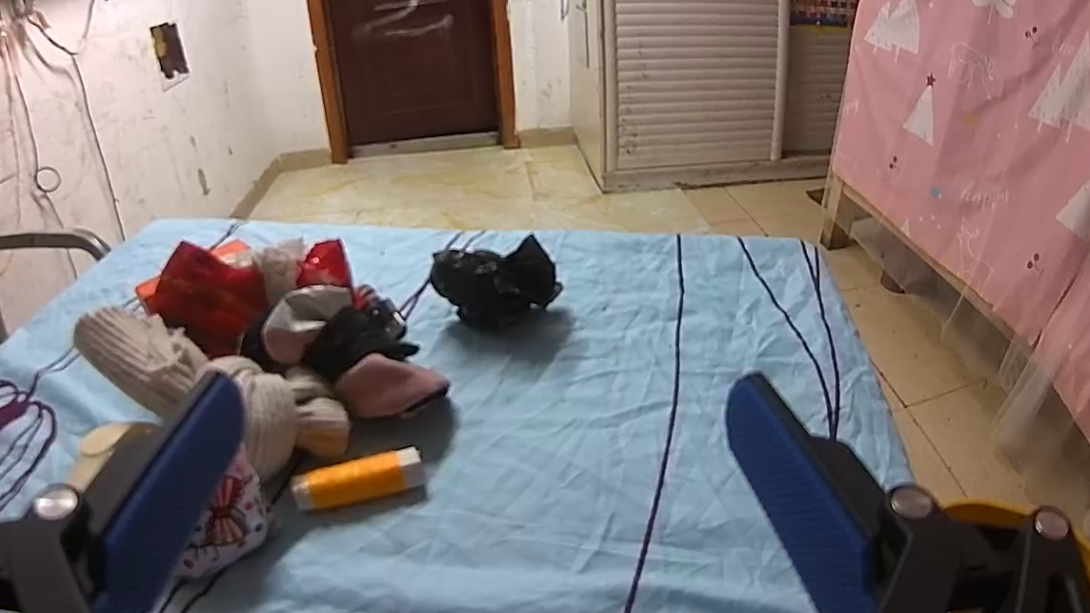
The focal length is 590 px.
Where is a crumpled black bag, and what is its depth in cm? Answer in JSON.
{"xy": [496, 280], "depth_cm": 32.4}
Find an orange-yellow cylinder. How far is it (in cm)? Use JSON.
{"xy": [358, 479], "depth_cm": 22.8}
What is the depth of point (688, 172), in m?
2.223
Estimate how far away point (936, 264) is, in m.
1.187
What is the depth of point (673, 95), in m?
2.097
